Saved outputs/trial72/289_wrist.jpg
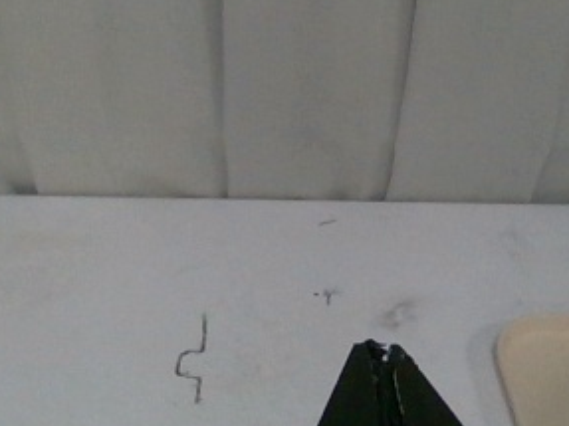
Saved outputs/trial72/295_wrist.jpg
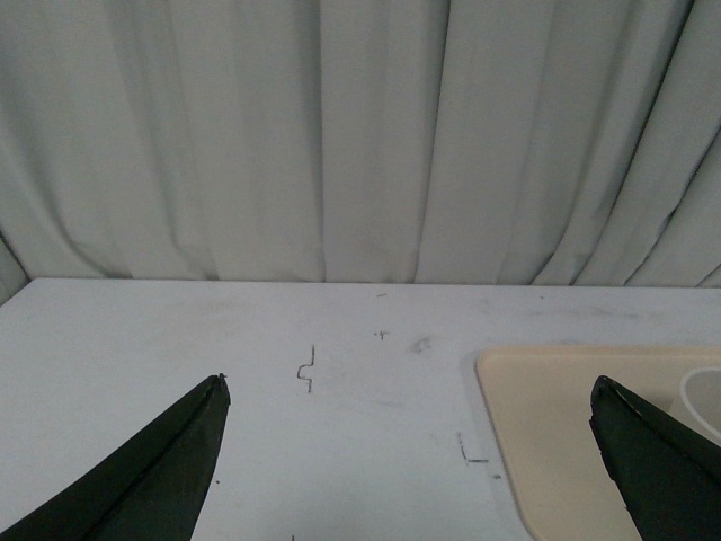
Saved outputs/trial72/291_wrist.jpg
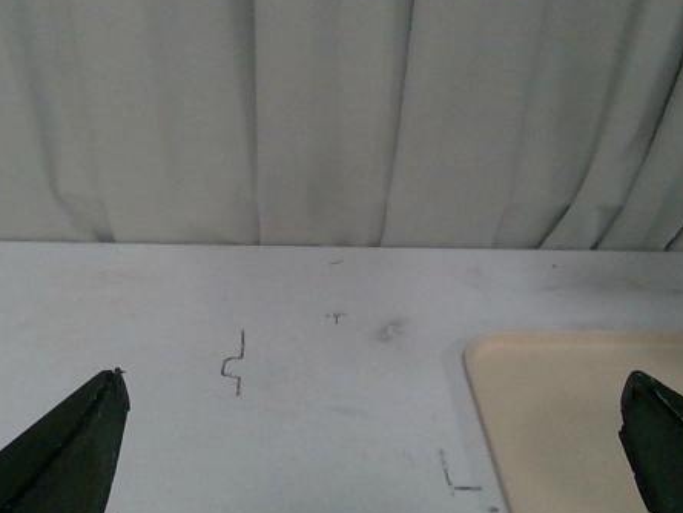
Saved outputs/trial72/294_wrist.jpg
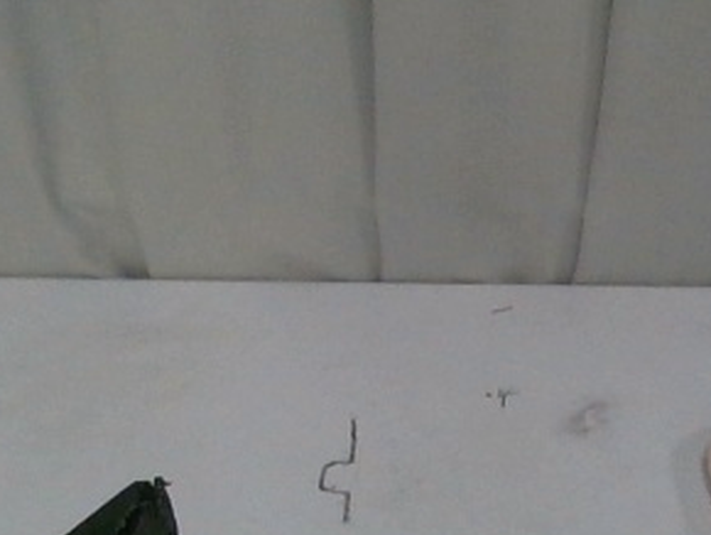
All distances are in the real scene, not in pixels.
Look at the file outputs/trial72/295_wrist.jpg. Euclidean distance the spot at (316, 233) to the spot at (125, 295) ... 0.266 m
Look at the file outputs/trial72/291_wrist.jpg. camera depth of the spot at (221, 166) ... 0.539 m
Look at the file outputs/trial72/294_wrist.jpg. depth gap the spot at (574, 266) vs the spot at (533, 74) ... 0.087 m
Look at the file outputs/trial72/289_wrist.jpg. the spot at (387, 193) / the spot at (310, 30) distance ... 0.156 m
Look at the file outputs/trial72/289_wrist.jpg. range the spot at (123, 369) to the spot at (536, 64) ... 0.324 m
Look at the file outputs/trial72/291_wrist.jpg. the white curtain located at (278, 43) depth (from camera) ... 0.464 m
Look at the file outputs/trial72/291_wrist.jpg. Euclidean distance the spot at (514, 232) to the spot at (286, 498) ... 0.361 m
